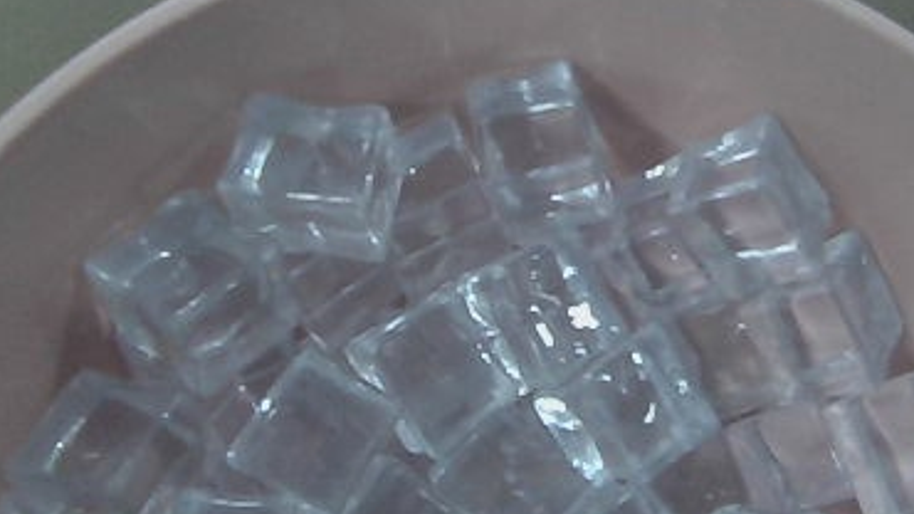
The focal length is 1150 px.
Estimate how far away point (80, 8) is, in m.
0.256
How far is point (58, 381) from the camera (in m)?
0.185
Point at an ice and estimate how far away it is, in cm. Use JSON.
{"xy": [310, 181], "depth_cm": 18.1}
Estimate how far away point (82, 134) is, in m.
0.161
